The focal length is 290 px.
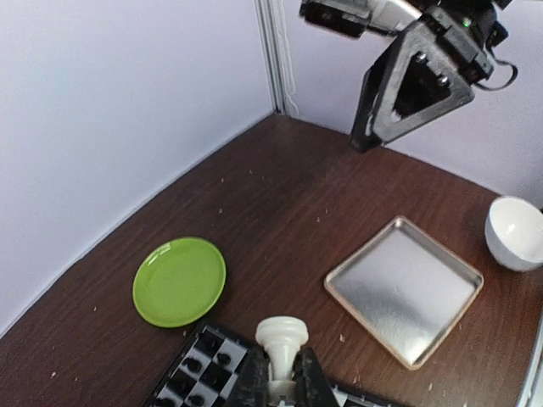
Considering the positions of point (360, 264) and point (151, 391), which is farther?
point (360, 264)

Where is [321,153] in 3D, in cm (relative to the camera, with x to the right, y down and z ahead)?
(8.8, -12.2, 57.5)

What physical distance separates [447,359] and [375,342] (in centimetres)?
9.6

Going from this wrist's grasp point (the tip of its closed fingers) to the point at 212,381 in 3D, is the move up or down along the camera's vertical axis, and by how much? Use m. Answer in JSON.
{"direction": "down", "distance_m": 0.141}

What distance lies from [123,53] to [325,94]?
471 mm

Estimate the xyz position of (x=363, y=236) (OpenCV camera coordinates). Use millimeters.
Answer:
(128, 36, 419)

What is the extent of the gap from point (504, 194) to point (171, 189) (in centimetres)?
69.1

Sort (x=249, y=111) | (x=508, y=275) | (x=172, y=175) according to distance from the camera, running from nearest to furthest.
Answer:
(x=508, y=275), (x=172, y=175), (x=249, y=111)

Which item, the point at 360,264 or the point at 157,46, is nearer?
the point at 360,264

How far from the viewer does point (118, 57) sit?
0.406 metres

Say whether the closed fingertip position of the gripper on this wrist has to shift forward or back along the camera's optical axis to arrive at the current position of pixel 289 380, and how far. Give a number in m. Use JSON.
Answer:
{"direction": "back", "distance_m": 0.017}

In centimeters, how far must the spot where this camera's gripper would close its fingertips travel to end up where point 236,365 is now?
24.5

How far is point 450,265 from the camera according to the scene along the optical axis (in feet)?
1.174

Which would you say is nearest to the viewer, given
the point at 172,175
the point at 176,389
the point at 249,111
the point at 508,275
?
the point at 176,389

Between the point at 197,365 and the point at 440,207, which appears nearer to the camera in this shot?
the point at 197,365

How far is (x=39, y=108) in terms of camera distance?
335 mm

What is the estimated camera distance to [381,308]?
13.24 inches

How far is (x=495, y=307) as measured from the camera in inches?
11.80

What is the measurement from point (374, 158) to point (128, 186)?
50.2 cm

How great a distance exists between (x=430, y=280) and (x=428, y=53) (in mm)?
303

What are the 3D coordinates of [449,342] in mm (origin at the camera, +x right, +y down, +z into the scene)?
(211, 161, 287)

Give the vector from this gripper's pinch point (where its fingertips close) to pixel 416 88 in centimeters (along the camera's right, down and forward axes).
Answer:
(10.0, -14.4, 8.8)

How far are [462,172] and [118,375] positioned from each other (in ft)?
2.333

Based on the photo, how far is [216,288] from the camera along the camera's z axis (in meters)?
0.379

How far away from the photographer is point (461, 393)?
0.240 m

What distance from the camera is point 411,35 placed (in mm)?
146

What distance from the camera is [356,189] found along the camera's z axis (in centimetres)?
49.0
